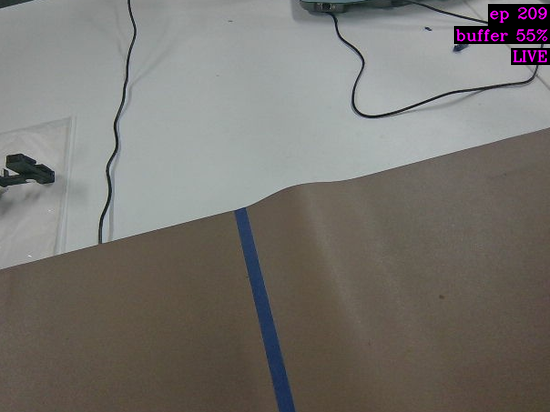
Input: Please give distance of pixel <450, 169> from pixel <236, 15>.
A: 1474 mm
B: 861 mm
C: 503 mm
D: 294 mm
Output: C
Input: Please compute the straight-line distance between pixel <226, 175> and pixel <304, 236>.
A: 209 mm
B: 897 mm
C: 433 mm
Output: A
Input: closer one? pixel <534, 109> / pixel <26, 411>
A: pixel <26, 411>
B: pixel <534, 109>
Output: A
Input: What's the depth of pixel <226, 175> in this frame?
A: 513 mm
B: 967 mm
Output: A
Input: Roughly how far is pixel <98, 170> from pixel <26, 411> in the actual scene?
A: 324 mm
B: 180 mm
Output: A
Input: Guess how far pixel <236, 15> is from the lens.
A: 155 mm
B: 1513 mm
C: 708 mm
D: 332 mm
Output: C
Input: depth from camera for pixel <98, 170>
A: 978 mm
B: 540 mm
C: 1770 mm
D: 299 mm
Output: B
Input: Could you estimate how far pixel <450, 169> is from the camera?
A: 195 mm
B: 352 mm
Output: B
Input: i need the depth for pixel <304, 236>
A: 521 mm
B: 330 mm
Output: B
